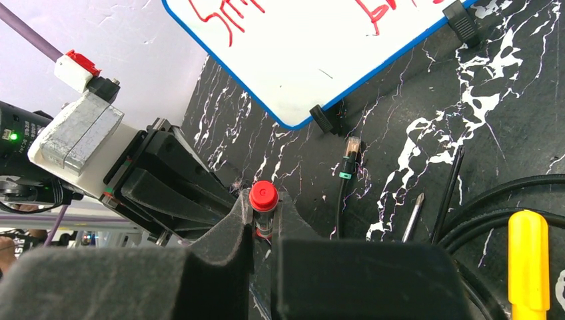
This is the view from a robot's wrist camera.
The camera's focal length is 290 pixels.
far object the point at (262,157) vs the point at (386,28): the point at (262,157)
closer: the point at (180,77) or the point at (395,237): the point at (395,237)
more remote of the point at (162,241) and the point at (494,166): the point at (162,241)
the point at (395,237) ↔ the point at (180,77) distance: 650 mm
